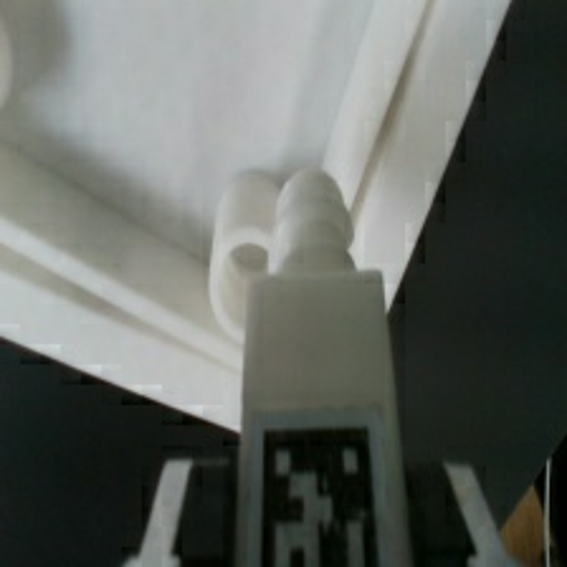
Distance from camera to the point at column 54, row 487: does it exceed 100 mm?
Yes.

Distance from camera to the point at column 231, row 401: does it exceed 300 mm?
No.

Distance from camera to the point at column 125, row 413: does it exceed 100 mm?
Yes.

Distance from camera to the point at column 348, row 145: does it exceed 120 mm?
Yes.

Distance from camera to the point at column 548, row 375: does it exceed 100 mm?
Yes.

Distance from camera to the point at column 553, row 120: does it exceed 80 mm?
Yes.

